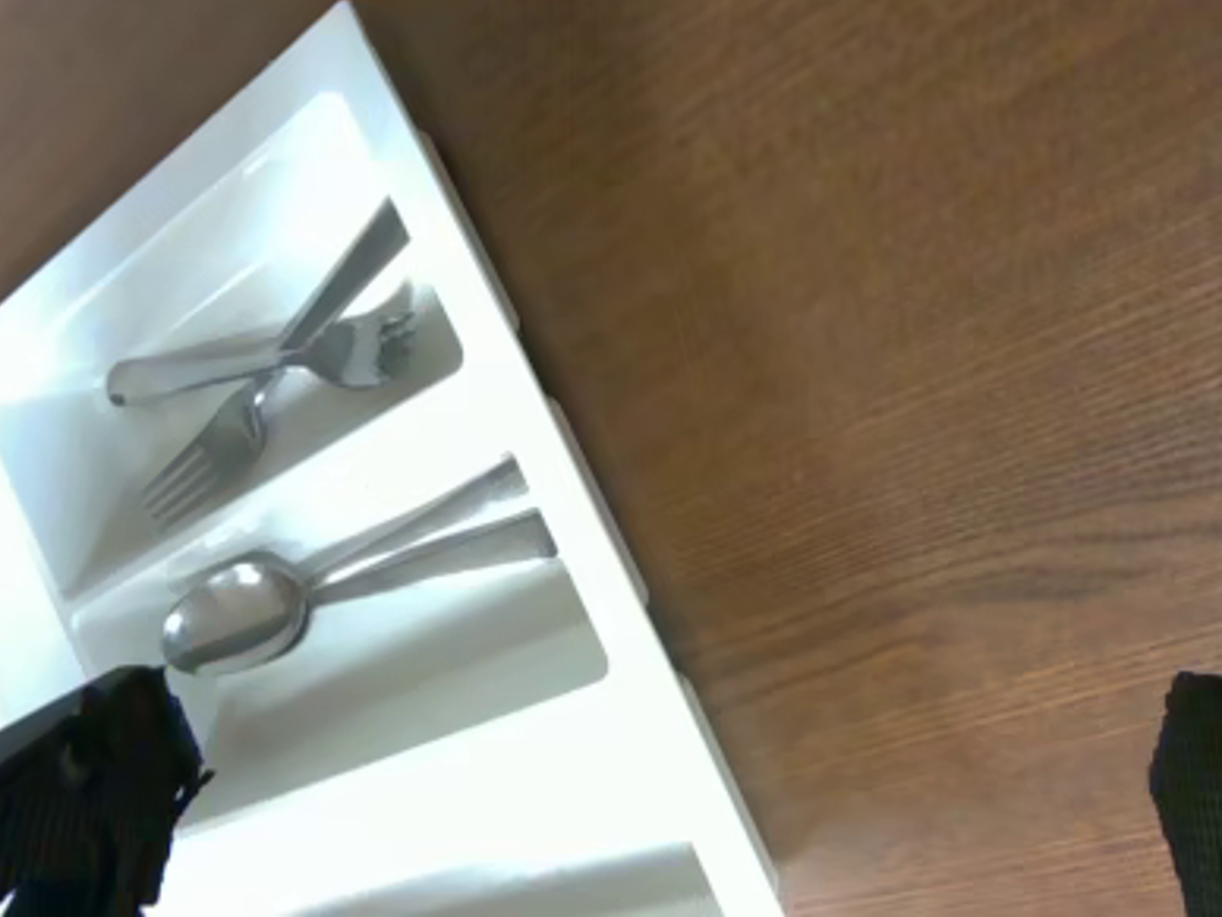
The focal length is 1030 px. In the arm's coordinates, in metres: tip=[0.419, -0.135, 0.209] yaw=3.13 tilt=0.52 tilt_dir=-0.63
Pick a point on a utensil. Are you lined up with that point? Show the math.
Utensil: at (325, 345)
Where the gripper would land: (990, 377)
Error right in the image ~ -0.238 m
Error up in the image ~ -0.005 m, ignoring height (the point only appears above the landing spot because of the viewpoint)
Image right, in the arm's axes = (cos(yaw), sin(yaw)) = (cos(3.13), sin(3.13)) = (-1.000, 0.012)
Image up, in the arm's axes = (-sin(yaw), cos(yaw)) = (-0.012, -1.000)
Move = error right * image right + error up * image up = -0.238 * (-1.000, 0.012) + (-0.005) * (-0.012, -1.000) = (0.238, 0.002) m
Goal = tip + move = (0.419, -0.135) + (0.238, 0.002) = (0.657, -0.133) m
Distance to move = sqrt(0.238**2 + 0.002**2) = 0.238 m
Lined up (within 0.02 m)? 0.238 >= 0.02, so no
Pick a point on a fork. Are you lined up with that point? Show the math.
Fork: at (225, 445)
Where the gripper would land: (990, 377)
Error right in the image ~ -0.297 m
Error up in the image ~ -0.050 m
Image right, in the arm's axes = (cos(yaw), sin(yaw)) = (cos(3.13), sin(3.13)) = (-1.000, 0.012)
Image up, in the arm's axes = (-sin(yaw), cos(yaw)) = (-0.012, -1.000)
Move = error right * image right + error up * image up = -0.297 * (-1.000, 0.012) + (-0.050) * (-0.012, -1.000) = (0.298, 0.046) m
Goal = tip + move = (0.419, -0.135) + (0.298, 0.046) = (0.717, -0.089) m
Distance to move = sqrt(0.298**2 + 0.046**2) = 0.302 m
Lined up (within 0.02 m)? 0.302 >= 0.02, so no
